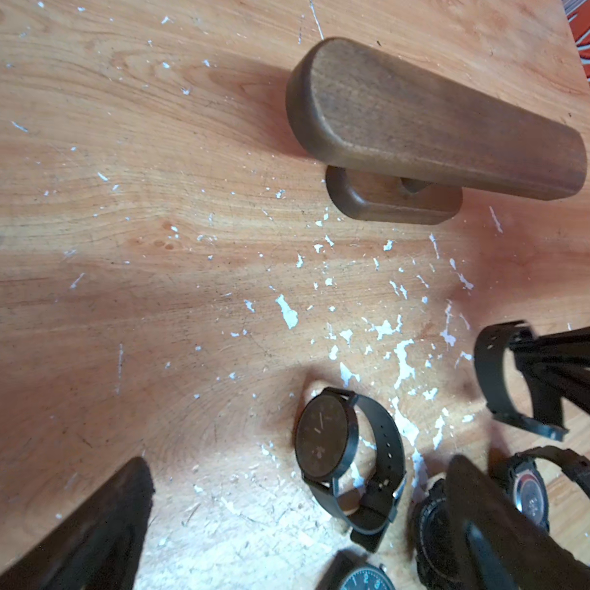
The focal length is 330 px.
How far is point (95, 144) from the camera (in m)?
0.172
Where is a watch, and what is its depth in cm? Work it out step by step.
Position in the image: (327, 427)
Edges: (307, 405), (396, 506)
Apparent size = √((396 - 307)² + (506 - 405)²) = 135 px
True size ≈ 7.2 cm
Depth = focal length × true size / apparent size = 330 × 7.2 / 135 = 17.6 cm
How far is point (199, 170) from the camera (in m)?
0.196
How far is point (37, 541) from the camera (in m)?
0.129
